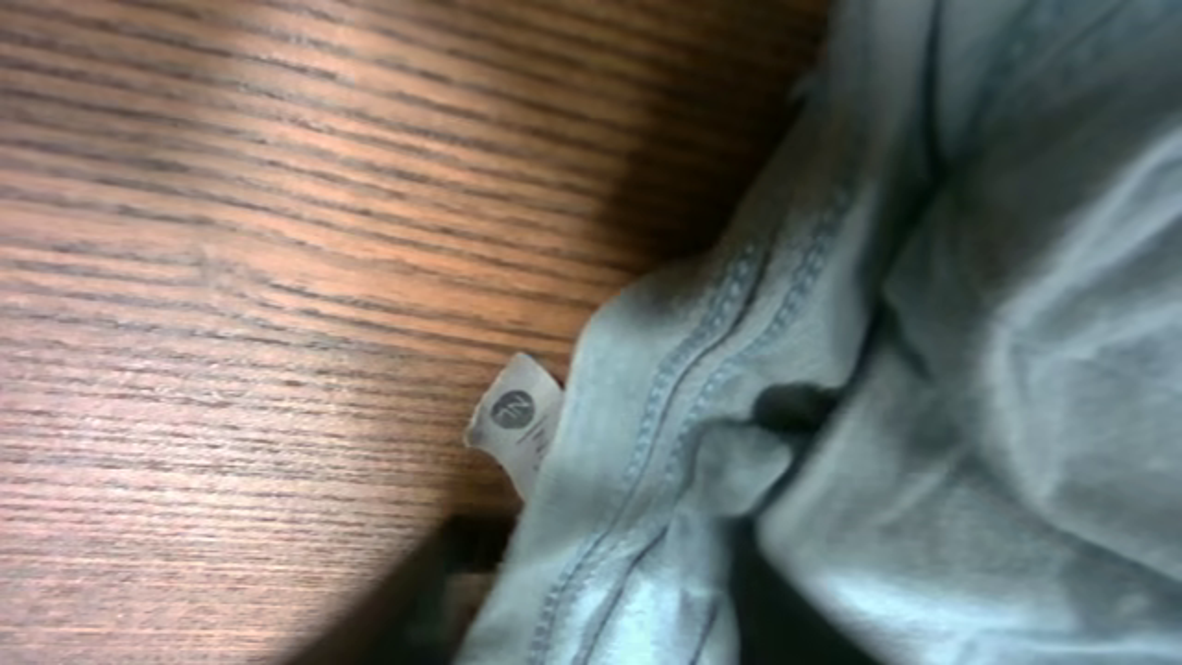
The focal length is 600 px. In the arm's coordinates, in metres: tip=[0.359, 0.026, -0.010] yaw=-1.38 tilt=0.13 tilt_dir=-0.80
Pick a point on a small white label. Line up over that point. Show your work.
Small white label: pixel (514, 418)
Spot straight below the gripper: (585, 546)
Gap right in the picture ≈ -0.011 m
Gap up in the picture ≈ 0.022 m
Picture right, in the arm's axes = (cos(yaw), sin(yaw)) = (cos(-1.38), sin(-1.38)) = (0.190, -0.982)
Picture up, in the arm's axes = (-sin(yaw), cos(yaw)) = (0.982, 0.190)
Move = gap right * picture right + gap up * picture up = -0.011 * (0.190, -0.982) + 0.022 * (0.982, 0.190) = (0.020, 0.015) m
Goal = tip + move = (0.359, 0.026) + (0.020, 0.015) = (0.379, 0.041) m
Length of the move = sqrt(0.020^2 + 0.015^2) = 0.025 m
Lined up before moving (within 0.02 m)? 0.025 >= 0.02, so no
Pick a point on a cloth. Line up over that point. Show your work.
Cloth: pixel (876, 386)
Spot straight below the gripper: (585, 546)
Gap right in the picture ≈ 0.043 m
Gap up in the picture ≈ 0.027 m
Picture right, in the arm's axes = (cos(yaw), sin(yaw)) = (cos(-1.38), sin(-1.38)) = (0.190, -0.982)
Picture up, in the arm's axes = (-sin(yaw), cos(yaw)) = (0.982, 0.190)
Move = gap right * picture right + gap up * picture up = 0.043 * (0.190, -0.982) + 0.027 * (0.982, 0.190) = (0.035, -0.037) m
Goal = tip + move = (0.359, 0.026) + (0.035, -0.037) = (0.394, -0.011) m
Length of the move = sqrt(0.035^2 + (-0.037)^2) = 0.051 m
Lined up before moving (within 0.02 m)? 0.051 >= 0.02, so no
